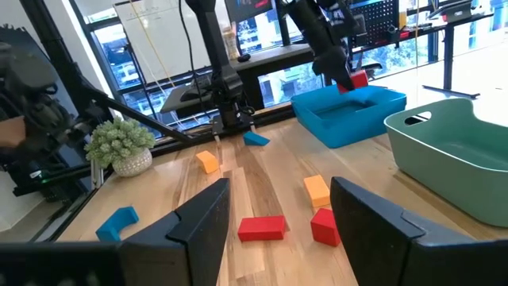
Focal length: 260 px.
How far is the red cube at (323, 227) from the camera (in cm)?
30.5
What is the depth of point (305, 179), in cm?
42.2
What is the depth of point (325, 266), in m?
0.283
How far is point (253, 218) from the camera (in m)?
0.360
